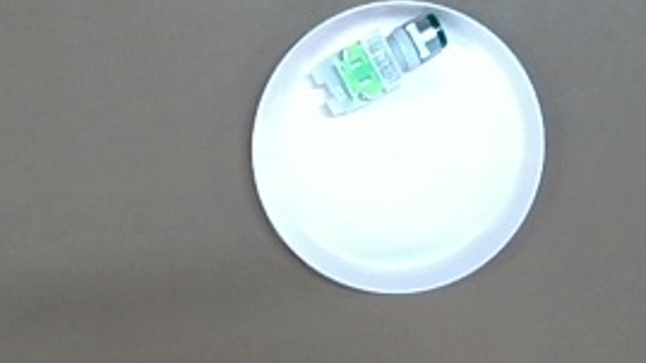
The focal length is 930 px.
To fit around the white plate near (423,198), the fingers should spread 18.6 centimeters.
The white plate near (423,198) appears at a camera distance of 60.5 centimeters.
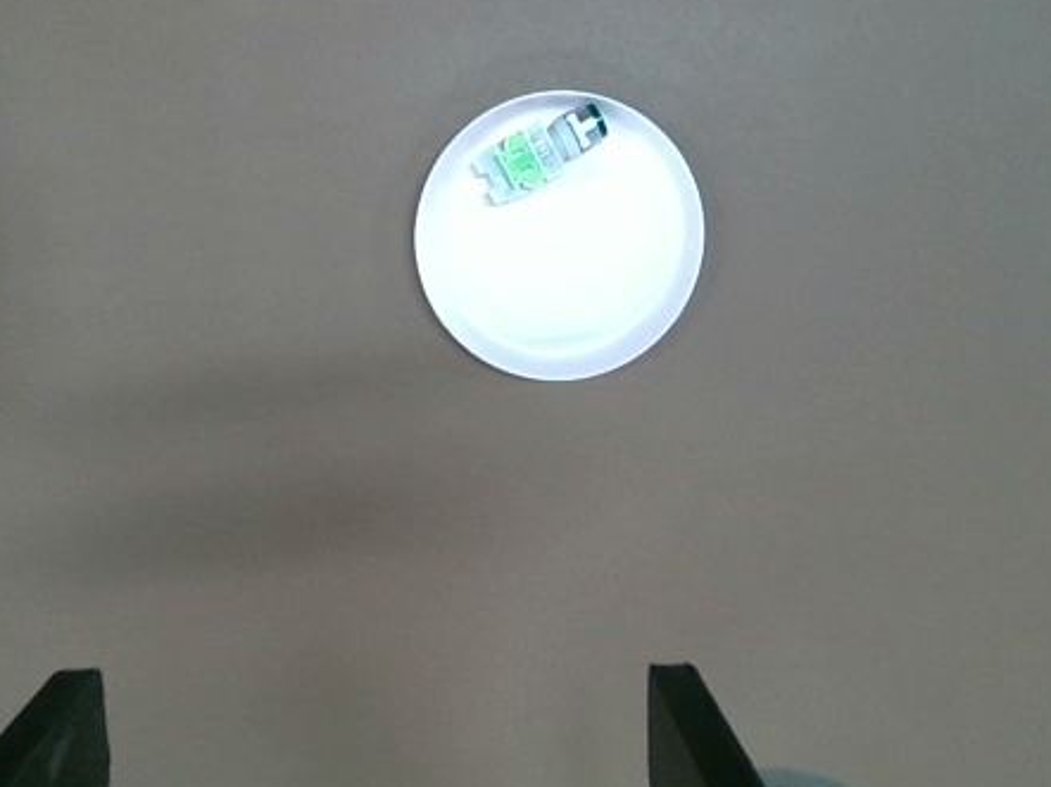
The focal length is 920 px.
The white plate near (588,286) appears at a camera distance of 60.5 centimeters.
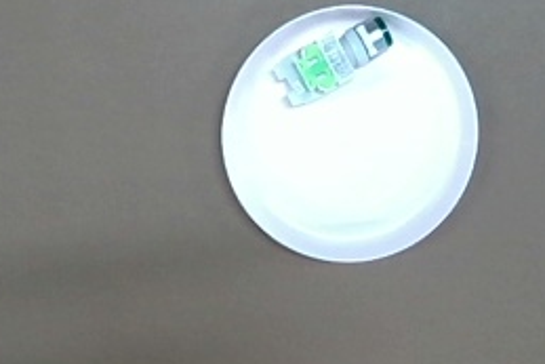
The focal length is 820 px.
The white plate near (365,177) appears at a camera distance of 60.5 centimeters.
